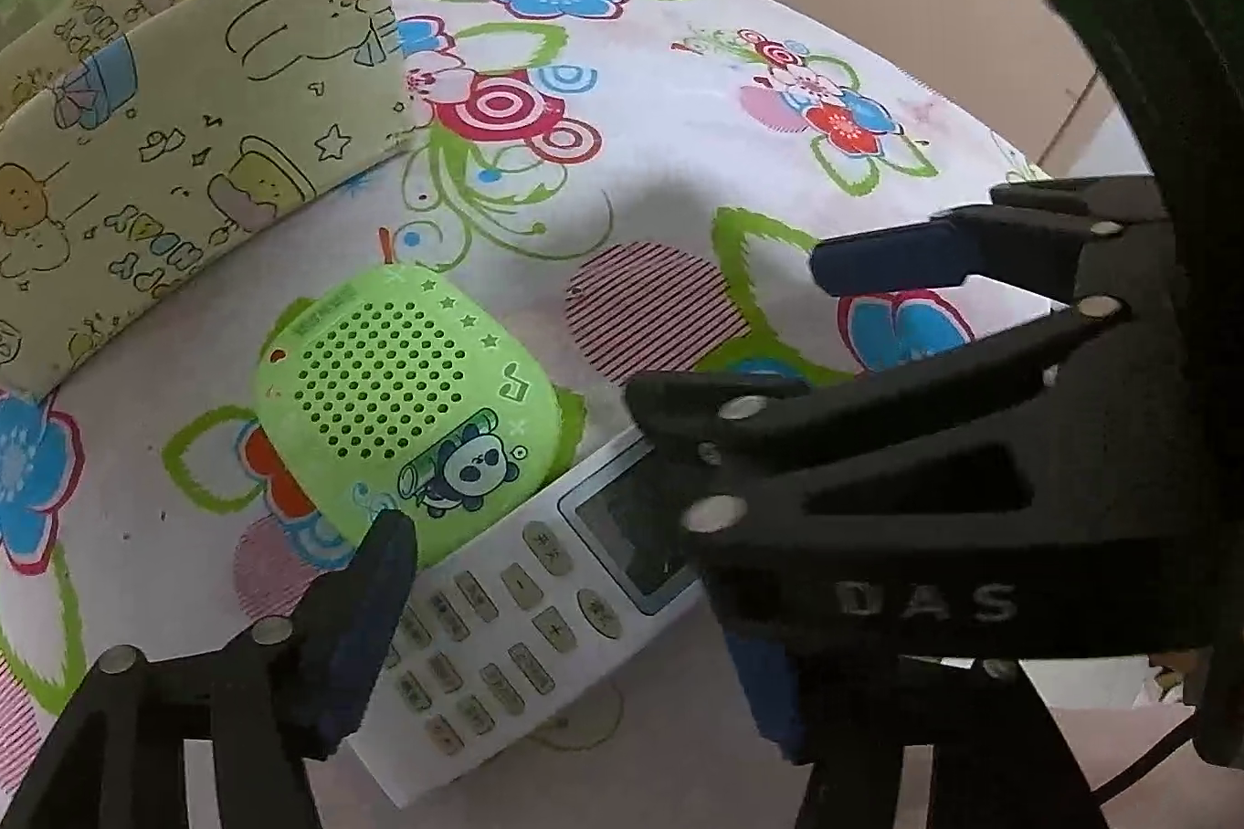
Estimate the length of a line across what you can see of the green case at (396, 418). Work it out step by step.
Real size ~ 7.3 cm
Edges: (303, 489), (509, 334)
Apparent size = sqrt((509 - 303)**2 + (489 - 334)**2) = 258 px
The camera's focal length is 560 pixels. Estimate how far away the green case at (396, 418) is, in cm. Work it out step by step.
Depth = focal length * real size / apparent size = 560 * 7.3 / 258 = 15.8 cm
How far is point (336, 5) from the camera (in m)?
0.137
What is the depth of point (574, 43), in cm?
25.5
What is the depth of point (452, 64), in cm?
24.3
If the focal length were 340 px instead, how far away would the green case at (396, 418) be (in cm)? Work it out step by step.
Depth = focal length * real size / apparent size = 340 * 7.3 / 258 = 9.6 cm
